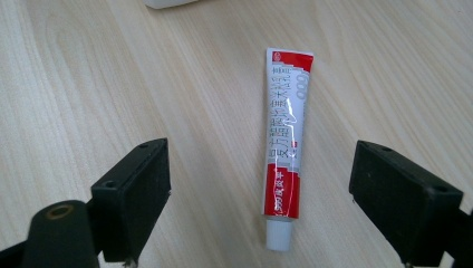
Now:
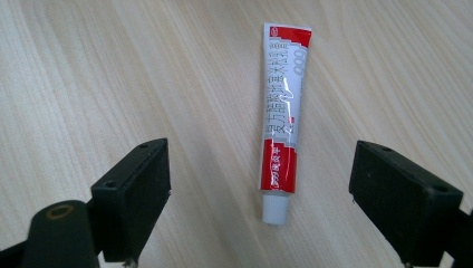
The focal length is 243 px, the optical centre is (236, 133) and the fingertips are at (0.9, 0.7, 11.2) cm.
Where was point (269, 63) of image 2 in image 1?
[272, 87]
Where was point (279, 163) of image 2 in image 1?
[282, 188]
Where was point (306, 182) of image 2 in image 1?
[309, 206]
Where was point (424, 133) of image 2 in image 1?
[427, 155]
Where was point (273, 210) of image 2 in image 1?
[277, 236]
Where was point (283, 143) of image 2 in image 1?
[286, 167]
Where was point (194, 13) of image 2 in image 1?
[199, 39]
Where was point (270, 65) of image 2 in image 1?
[273, 89]
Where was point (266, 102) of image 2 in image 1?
[269, 126]
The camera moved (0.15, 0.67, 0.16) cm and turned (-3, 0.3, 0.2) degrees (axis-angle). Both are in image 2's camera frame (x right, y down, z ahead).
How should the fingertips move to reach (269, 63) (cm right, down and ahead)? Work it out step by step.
In image 1: (272, 87)
Lens distortion: small
Corrected for the turn = (272, 87) rotated by (3, -0.3, -0.2) degrees = (271, 74)
Parallax in y = 74 − 63 = 11 px
Pixels from centre = 74 − 133 = -59 px
Depth = (focal length × move down − pixels from centre × move ahead) / parallax = (243 × 0.67 − (-59) × 0.16) / 11 = (162.81 − (-9.44)) / 11 = 172.25 / 11 = 15.7 cm
Right of the camera = (x − centre x) × depth / focal length = (269 − 236) × 15.7 / 243 = 2.1 cm
Down from the camera = (y − centre y) × depth / focal length = (63 − 133) × 15.7 / 243 = -4.5 cm
Offset = (right, down, depth) − fingertips = (2.1, -4.5, 15.7) − (0.9, 0.7, 11.2) = (1.2, -5.2, 4.5) cm
Would closing now pinch that exact spot? no
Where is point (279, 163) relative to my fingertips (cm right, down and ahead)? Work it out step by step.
In image 1: (282, 188)
Lens distortion: small
Corrected for the turn = (282, 188) rotated by (3, -0.3, -0.2) degrees = (280, 175)
Parallax in y = 175 − 163 = 12 px
Pixels from centre = 175 − 133 = 42 px
Depth = (focal length × move down − pixels from centre × move ahead) / parallax = (243 × 0.67 − 42 × 0.16) / 12 = (162.81 − 6.72) / 12 = 156.09 / 12 = 13.0 cm
Right of the camera = (x − centre x) × depth / focal length = (279 − 236) × 13.0 / 243 = 2.3 cm
Down from the camera = (y − centre y) × depth / focal length = (163 − 133) × 13.0 / 243 = 1.6 cm
Offset = (right, down, depth) − fingertips = (2.3, 1.6, 13.0) − (0.9, 0.7, 11.2) = (1.4, 0.9, 1.8) cm
Would closing now pinch that exact spot? maybe
